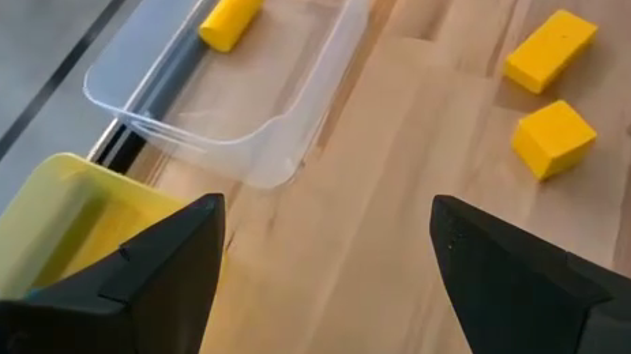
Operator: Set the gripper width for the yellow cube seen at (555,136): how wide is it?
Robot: About 3.8 cm
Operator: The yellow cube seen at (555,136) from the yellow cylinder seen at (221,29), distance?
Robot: About 25.4 cm
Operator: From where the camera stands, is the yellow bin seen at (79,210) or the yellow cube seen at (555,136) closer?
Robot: The yellow cube
